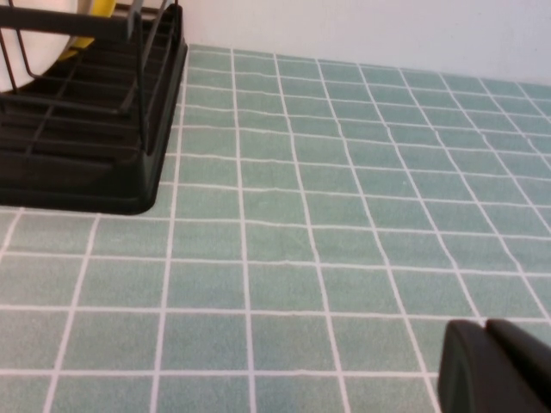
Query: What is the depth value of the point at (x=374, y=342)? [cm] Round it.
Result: The camera is 29 cm from the point at (x=374, y=342).
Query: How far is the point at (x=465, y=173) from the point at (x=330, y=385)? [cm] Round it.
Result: It comes to 24 cm.
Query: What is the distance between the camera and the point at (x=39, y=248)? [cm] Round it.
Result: The depth is 30 cm.
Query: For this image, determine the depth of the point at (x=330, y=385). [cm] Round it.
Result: It's about 26 cm away.
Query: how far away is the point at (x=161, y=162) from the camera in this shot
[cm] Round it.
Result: I'd estimate 37 cm.
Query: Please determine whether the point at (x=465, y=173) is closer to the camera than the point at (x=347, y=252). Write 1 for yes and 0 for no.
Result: 0
